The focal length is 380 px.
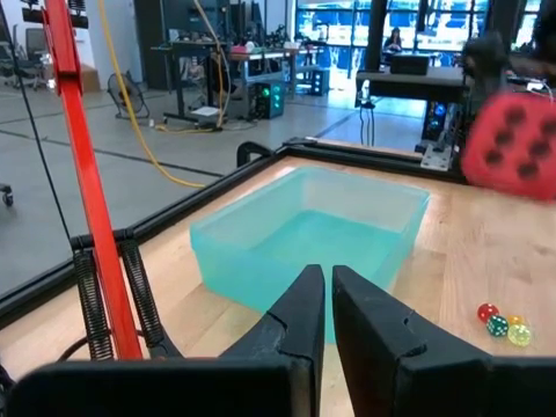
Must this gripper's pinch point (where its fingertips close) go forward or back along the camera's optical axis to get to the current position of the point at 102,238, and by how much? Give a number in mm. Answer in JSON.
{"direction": "forward", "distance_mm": 94}

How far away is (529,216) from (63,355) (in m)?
0.64

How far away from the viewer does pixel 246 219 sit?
452 mm

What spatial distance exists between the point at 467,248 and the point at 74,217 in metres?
2.42

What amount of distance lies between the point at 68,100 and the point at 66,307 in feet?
0.72

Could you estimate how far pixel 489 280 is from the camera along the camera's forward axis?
1.359 ft

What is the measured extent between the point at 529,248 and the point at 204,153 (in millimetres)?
3296

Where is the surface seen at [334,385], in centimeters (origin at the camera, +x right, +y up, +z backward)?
(4.4, -13.8, -28.9)

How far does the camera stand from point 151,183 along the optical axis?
9.463ft

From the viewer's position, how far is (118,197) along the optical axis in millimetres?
2649

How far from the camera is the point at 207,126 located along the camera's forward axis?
4.49 m

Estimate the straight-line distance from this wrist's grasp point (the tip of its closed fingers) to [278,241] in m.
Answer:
0.38

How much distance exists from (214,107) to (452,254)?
4659 millimetres

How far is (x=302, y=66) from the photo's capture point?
15.839ft

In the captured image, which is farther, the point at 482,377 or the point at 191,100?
the point at 191,100

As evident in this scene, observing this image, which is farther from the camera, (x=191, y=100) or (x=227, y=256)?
(x=191, y=100)

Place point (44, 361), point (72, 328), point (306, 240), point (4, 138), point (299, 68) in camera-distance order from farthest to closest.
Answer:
point (299, 68) > point (4, 138) > point (306, 240) > point (72, 328) > point (44, 361)

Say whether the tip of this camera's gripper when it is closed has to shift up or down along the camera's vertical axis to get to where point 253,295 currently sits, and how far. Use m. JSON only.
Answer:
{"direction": "down", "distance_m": 0.064}

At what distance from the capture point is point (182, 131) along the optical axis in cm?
430.6

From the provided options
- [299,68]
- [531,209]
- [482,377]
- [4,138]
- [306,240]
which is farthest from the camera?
[299,68]

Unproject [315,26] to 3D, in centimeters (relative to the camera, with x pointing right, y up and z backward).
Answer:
(46.8, 224.9, -461.4)

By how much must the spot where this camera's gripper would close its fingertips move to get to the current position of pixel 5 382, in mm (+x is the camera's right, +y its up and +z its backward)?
(-211, -105, -165)

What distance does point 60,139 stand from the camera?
12.672 ft

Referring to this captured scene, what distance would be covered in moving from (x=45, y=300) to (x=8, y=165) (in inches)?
136.56

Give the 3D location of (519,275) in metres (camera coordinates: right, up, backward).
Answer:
(0.283, -0.078, -0.424)

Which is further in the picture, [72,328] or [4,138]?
[4,138]

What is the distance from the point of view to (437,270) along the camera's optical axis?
433mm
